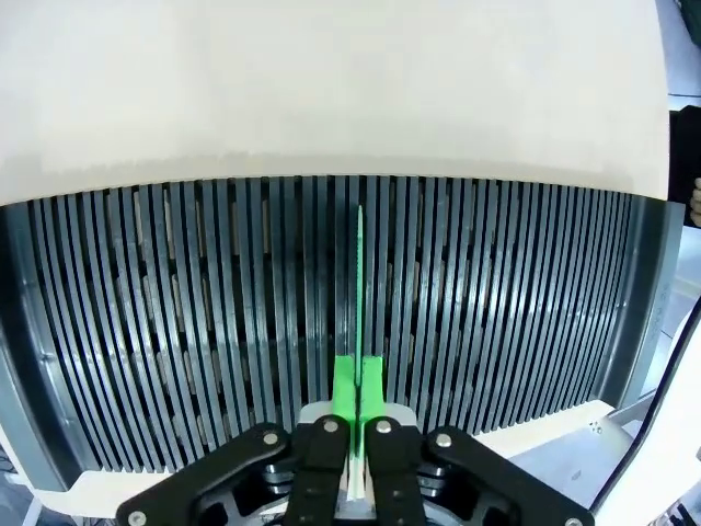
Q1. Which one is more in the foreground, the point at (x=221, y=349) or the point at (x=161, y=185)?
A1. the point at (x=161, y=185)

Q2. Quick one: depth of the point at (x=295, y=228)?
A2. 7.5 inches

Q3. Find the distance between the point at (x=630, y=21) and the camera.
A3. 8.4 inches

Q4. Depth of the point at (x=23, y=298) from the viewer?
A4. 6.2 inches

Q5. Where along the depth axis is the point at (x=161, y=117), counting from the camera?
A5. 6.9 inches

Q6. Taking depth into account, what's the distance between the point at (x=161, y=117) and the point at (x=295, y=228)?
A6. 3.7 inches

